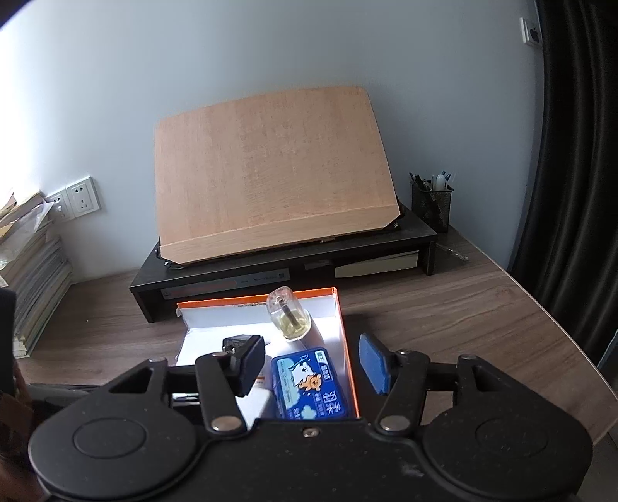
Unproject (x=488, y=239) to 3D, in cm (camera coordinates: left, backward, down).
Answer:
(-50.0, -69.5, -4.0)

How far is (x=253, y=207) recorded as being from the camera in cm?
42.9

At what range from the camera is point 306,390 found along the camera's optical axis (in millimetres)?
232

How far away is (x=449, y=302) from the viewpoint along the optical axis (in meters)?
0.38

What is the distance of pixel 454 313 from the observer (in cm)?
35.9

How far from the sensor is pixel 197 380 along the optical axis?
74mm

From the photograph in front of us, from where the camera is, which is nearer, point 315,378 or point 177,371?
point 177,371

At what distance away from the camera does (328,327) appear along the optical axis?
14.34 inches

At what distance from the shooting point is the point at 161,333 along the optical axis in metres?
0.39

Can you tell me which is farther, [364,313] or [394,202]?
[394,202]

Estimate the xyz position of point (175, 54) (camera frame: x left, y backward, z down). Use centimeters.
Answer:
(25.3, -41.6, -38.2)

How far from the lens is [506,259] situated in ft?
2.43

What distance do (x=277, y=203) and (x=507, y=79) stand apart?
0.65 meters

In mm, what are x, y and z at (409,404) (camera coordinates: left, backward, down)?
(-25, -61, 37)

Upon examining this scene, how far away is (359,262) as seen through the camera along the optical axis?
0.44m

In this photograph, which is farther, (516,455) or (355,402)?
(355,402)

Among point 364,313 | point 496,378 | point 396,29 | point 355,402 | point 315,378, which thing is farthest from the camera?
point 396,29

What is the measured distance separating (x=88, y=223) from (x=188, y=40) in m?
0.46

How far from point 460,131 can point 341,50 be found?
0.31m

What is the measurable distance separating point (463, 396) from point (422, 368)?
0.065 ft

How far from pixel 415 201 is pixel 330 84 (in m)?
0.29

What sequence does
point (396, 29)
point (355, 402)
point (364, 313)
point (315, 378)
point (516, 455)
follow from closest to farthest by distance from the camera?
point (516, 455) < point (355, 402) < point (315, 378) < point (364, 313) < point (396, 29)

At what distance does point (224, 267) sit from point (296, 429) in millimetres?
360
